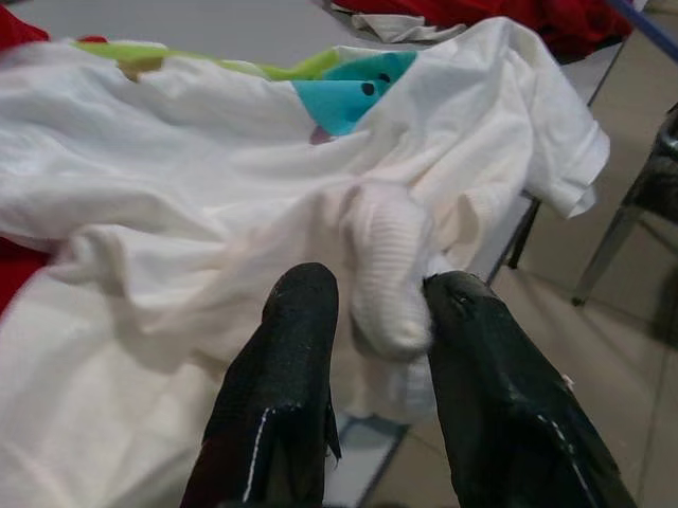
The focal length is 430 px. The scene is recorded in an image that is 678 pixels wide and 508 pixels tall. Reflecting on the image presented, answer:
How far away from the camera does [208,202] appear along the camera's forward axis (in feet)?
0.766

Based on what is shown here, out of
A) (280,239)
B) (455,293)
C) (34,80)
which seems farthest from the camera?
(34,80)

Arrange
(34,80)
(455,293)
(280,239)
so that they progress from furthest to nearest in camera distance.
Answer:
(34,80) → (280,239) → (455,293)

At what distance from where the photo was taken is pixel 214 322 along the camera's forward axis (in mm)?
154

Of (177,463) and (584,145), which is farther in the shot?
(584,145)

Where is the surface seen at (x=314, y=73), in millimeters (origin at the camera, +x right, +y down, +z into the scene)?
(-18, -123, 291)

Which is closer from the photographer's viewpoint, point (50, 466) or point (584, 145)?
point (50, 466)

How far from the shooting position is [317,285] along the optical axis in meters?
0.080

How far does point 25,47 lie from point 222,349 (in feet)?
0.756

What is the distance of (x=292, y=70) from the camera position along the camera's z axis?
0.942ft

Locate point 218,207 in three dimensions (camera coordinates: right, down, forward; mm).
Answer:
(-64, -25, 226)

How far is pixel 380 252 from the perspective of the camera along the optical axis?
89 mm

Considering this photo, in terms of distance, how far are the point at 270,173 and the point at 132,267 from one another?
111 millimetres

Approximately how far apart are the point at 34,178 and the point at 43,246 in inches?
1.12

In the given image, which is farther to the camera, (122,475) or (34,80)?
(34,80)

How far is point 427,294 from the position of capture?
84 mm

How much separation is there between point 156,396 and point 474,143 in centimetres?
19.7

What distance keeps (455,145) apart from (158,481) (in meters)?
0.207

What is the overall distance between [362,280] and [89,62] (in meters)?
0.225

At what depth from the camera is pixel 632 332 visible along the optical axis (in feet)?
3.351

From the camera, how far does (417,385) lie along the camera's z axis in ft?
0.317

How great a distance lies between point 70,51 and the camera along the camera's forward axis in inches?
9.65

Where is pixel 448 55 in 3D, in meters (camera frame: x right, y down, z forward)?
(0.061, -0.114, 0.246)
